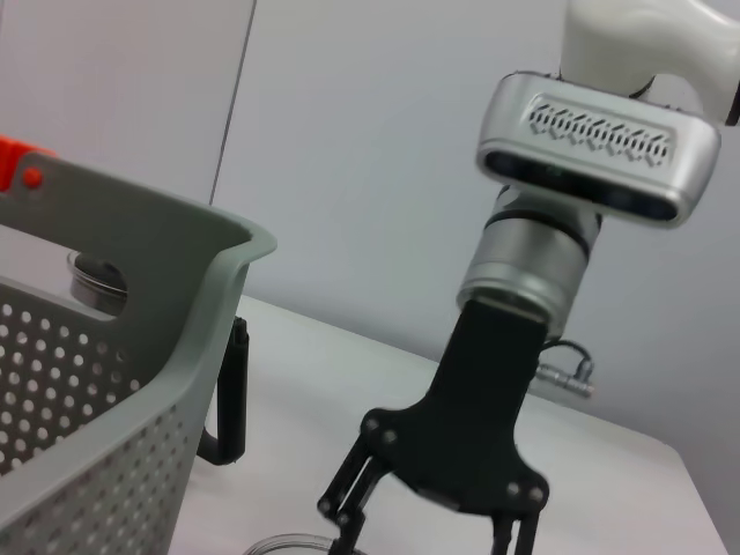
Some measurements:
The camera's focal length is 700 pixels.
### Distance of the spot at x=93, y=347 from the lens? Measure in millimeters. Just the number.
316

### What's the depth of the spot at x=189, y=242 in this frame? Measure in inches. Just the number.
11.6

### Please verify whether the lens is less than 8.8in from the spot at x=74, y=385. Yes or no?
No

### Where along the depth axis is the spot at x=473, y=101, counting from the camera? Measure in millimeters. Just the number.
777

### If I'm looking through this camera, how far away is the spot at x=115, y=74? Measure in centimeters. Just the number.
79.7

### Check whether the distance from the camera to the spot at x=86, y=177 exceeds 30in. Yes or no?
No

